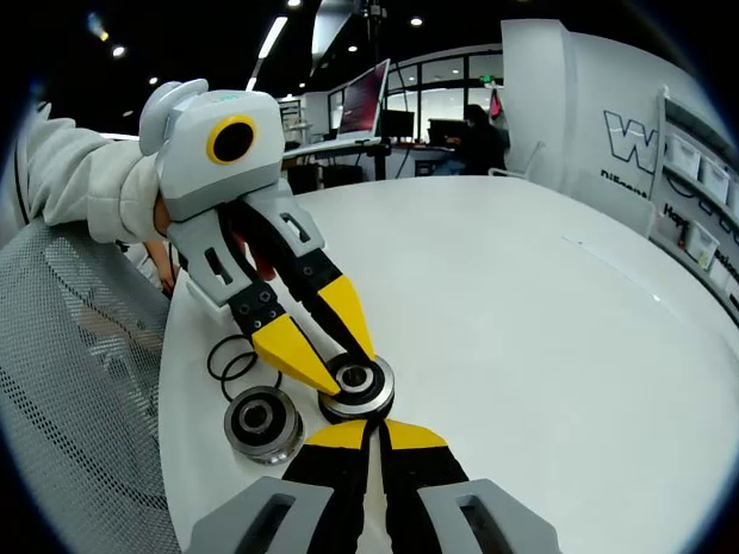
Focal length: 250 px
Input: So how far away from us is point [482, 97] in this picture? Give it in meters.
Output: 2.300
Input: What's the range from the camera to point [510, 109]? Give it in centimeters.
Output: 164.3
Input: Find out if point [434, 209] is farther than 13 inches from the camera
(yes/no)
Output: Yes.
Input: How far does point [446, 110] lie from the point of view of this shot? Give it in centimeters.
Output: 280.2
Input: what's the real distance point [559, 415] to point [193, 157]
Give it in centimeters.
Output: 24.7
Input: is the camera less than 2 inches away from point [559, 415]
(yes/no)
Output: No.
